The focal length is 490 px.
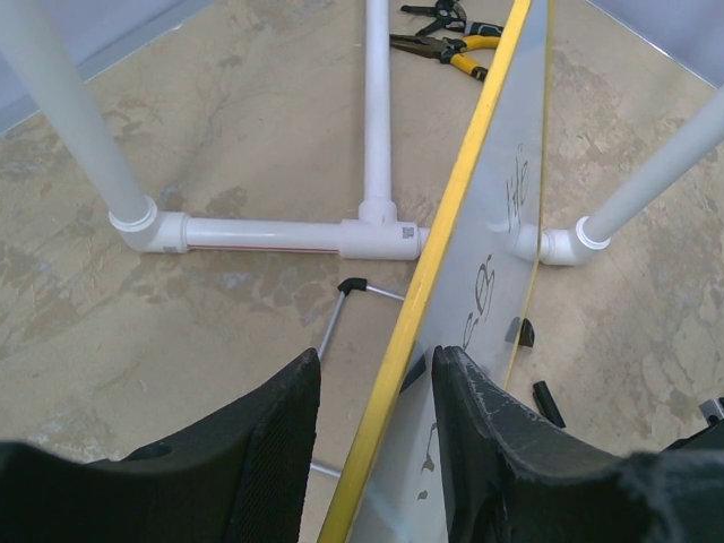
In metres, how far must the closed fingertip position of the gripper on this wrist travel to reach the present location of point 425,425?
0.03

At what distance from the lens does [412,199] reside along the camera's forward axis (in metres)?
0.47

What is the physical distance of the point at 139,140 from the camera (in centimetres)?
46.3

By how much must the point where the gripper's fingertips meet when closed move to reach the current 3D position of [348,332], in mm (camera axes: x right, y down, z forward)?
(-17, 25, 262)

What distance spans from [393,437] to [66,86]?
251 mm

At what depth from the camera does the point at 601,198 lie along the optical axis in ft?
1.60

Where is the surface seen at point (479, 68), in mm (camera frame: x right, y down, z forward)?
(129, -222, 522)

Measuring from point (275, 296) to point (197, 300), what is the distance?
2.42 inches

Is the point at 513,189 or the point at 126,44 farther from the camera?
the point at 126,44

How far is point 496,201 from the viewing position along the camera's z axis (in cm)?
18.8

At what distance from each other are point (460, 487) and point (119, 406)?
0.34 metres

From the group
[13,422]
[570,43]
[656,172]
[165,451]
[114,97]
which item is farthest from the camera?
[570,43]

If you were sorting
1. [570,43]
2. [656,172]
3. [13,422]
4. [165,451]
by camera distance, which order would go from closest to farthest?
[165,451]
[656,172]
[13,422]
[570,43]

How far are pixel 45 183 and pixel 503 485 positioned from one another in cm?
47.7

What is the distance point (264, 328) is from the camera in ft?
1.33

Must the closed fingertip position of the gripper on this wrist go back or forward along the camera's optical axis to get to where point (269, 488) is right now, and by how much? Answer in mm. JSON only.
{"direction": "back", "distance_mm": 51}

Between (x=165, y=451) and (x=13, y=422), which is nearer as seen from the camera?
(x=165, y=451)

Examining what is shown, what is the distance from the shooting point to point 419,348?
13.4 cm

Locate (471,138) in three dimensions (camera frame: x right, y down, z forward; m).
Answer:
(0.034, -0.041, 0.149)

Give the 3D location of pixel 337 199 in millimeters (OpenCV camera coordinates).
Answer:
(-21, -67, 458)

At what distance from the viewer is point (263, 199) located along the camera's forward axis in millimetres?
451

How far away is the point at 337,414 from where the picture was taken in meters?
0.38

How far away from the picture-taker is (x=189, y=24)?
0.52m

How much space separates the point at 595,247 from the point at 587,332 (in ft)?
0.26

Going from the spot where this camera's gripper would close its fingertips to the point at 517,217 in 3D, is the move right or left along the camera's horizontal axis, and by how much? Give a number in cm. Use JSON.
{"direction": "right", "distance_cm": 7.4}

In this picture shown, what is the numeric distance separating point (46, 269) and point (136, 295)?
0.07m

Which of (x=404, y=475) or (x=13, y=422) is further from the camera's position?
(x=13, y=422)
